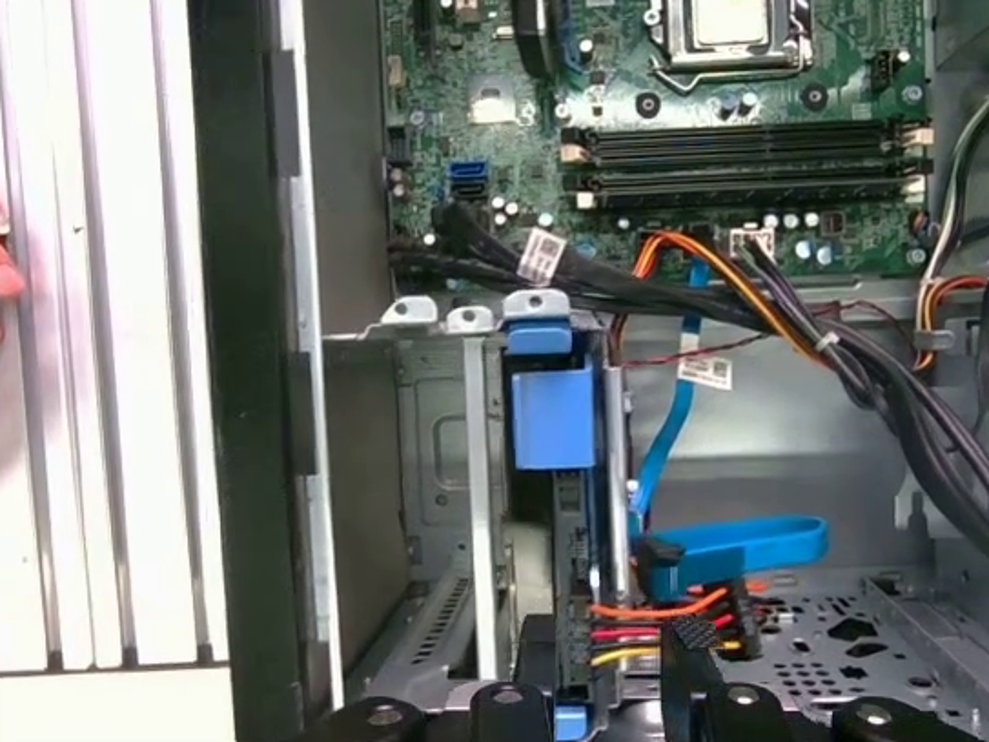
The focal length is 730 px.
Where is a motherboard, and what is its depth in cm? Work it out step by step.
Position in the image: (600, 82)
Edges: (385, 99), (926, 99)
Apparent span = 926 − 385 = 541 px
Actual span ≈ 24.5 cm
Distance from the camera = focal length × actual span ÷ apparent span = 730 × 24.5 ÷ 541 = 33.1 cm
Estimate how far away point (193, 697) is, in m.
0.363
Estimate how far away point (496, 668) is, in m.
0.202
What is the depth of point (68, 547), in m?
0.369
